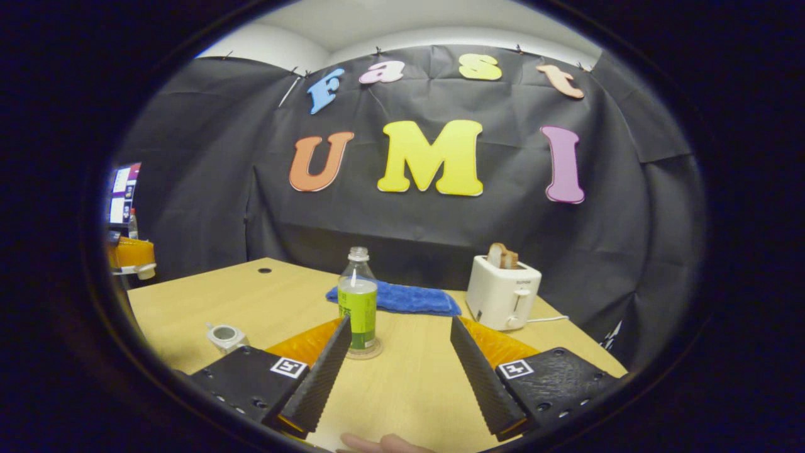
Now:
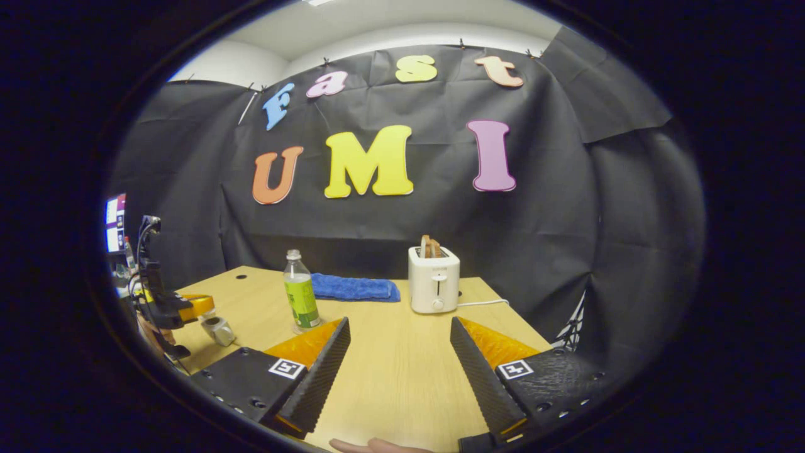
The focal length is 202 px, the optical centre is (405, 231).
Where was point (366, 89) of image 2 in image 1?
[427, 80]
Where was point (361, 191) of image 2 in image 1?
[422, 187]
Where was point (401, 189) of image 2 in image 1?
[469, 189]
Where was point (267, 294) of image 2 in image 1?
[295, 295]
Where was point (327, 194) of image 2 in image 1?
[380, 186]
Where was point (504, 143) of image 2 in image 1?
[574, 152]
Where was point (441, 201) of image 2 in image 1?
[512, 206]
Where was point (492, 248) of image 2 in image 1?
[554, 263]
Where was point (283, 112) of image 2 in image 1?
[331, 96]
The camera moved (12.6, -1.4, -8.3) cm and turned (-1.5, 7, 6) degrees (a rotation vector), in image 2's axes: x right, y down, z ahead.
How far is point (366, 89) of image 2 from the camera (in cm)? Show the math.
Match in image 1: (427, 80)
Lens distortion: too large to triangulate
Estimated depth ~ 73.2 cm
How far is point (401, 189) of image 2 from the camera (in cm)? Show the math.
Match in image 1: (469, 189)
Lens distortion: too large to triangulate
Estimated depth ~ 70.8 cm
